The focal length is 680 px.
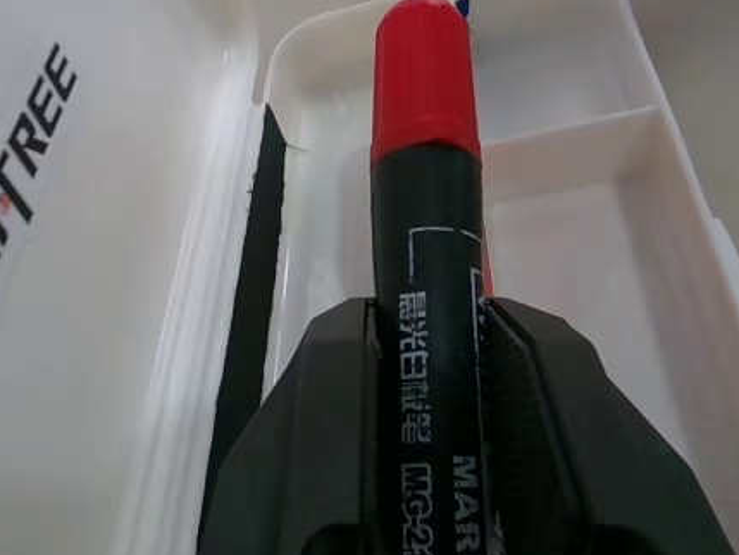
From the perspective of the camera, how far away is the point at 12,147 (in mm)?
98

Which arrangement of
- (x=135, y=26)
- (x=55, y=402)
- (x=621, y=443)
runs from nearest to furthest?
1. (x=621, y=443)
2. (x=55, y=402)
3. (x=135, y=26)

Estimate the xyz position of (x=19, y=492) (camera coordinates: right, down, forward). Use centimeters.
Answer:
(-4.6, 2.8, 8.9)

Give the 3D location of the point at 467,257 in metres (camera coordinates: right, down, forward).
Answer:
(0.014, -0.003, 0.100)

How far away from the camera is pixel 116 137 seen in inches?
4.80

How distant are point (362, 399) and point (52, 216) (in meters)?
0.061

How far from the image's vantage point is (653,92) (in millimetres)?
126

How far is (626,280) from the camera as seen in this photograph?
4.62 inches

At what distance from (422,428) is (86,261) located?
6.1cm

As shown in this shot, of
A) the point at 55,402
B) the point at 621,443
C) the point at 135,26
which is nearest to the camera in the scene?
the point at 621,443

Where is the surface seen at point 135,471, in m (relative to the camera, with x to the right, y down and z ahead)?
(-0.037, 0.031, 0.109)

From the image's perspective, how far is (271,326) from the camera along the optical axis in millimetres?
137

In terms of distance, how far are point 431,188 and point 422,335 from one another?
0.025 metres

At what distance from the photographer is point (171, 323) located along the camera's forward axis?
0.125 metres

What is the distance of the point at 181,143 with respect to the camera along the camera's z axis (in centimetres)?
14.2

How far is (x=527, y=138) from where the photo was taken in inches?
5.06

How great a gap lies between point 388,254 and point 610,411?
0.141 feet

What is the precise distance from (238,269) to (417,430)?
0.063 m

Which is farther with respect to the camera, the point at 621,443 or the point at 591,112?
the point at 591,112

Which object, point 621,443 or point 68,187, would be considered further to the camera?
point 68,187

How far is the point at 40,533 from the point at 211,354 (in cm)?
4.2

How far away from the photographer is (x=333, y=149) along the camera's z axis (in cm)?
16.6
